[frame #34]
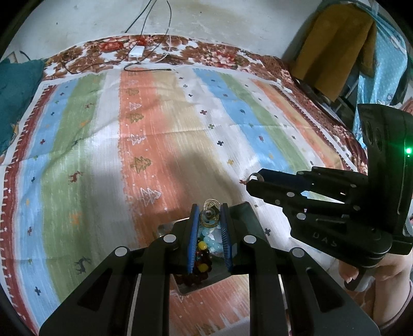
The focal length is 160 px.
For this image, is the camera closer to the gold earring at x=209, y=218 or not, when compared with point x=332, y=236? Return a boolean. False
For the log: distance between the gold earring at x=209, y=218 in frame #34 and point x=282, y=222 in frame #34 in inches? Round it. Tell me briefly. That's roughly 10 in.
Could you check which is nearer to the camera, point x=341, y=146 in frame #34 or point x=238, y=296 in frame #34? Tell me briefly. Point x=238, y=296 in frame #34 is nearer.
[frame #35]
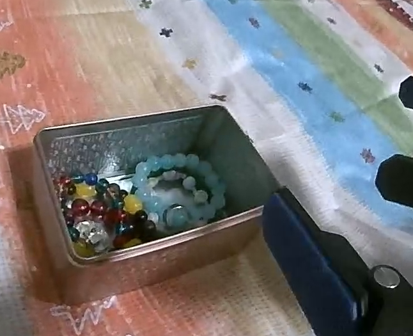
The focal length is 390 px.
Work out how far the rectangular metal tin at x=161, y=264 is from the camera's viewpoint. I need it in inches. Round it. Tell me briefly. Close to 9 in.
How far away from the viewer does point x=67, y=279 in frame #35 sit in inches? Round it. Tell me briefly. Roughly 8 in.
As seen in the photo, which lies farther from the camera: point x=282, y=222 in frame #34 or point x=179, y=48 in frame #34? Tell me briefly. Point x=179, y=48 in frame #34 is further away.
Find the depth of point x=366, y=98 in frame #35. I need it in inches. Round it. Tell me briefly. Around 20 in.
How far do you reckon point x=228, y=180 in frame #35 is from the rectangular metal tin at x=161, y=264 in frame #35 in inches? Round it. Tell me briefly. approx 4 in
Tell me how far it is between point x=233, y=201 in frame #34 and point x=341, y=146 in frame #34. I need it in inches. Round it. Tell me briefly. Approximately 32 in.
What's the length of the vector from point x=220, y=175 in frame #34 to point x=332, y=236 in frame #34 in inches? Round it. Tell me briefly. I'd say 11 in.
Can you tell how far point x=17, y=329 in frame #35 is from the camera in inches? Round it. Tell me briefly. Estimated at 8 in.
